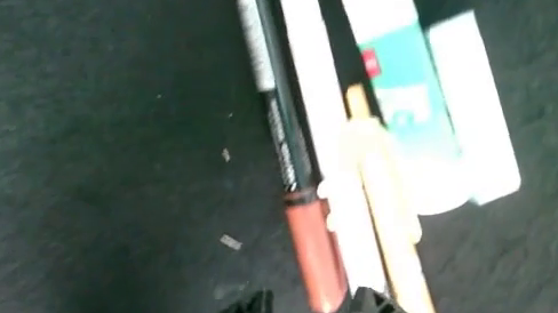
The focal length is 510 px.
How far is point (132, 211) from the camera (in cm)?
17.8
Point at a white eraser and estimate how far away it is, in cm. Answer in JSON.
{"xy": [473, 102], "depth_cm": 17.7}
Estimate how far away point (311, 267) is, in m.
0.18
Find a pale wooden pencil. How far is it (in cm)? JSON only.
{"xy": [396, 239], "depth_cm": 18.3}
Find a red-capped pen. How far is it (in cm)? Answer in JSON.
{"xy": [277, 141], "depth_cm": 17.4}
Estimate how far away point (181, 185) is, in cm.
17.9
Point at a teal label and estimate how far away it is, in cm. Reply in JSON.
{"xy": [396, 72], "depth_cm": 16.9}
